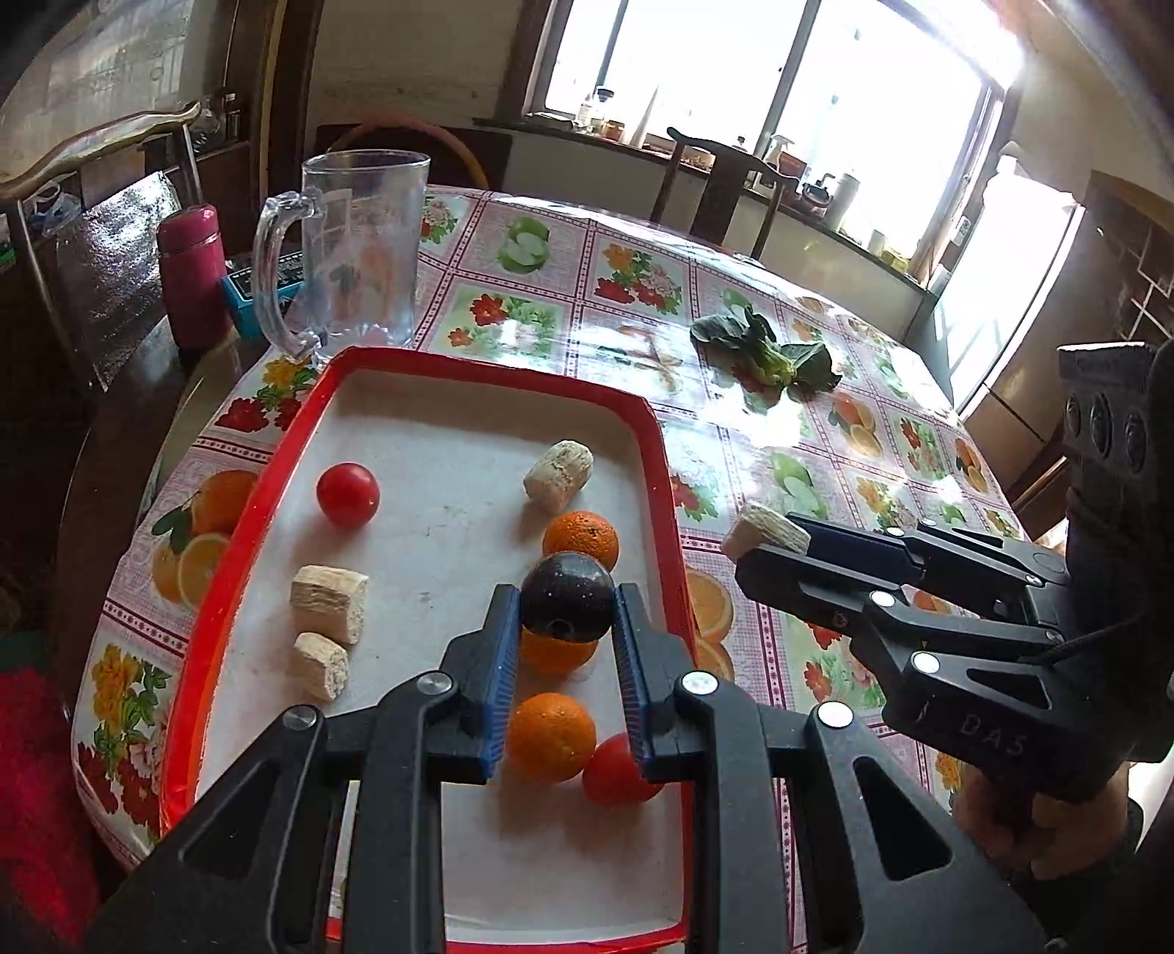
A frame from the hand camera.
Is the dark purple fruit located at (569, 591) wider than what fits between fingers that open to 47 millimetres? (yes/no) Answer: no
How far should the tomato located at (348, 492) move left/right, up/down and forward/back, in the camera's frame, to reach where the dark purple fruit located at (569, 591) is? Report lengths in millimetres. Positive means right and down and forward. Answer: (+102, +24, -78)
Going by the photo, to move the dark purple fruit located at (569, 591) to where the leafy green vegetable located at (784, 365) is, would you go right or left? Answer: right
